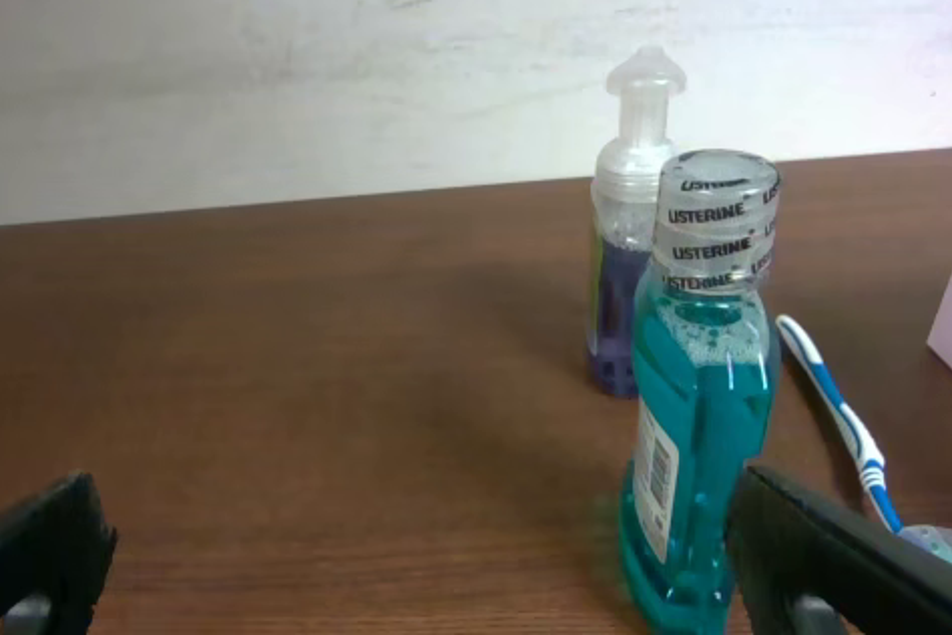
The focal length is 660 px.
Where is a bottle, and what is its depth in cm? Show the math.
Location: (705, 340)
Endpoints: (639, 388), (771, 396)
Size in pixels = √((771 − 639)² + (396 − 388)²) = 132 px
Real size ≈ 3.8 cm
Depth = focal length × real size ÷ size in pixels = 660 × 3.8 ÷ 132 = 19.0 cm
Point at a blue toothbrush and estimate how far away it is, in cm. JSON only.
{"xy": [946, 537], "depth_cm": 24.7}
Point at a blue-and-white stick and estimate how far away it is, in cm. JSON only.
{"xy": [870, 463], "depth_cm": 28.7}
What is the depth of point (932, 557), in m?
0.066
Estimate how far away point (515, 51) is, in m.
0.562
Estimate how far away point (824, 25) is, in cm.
53.8
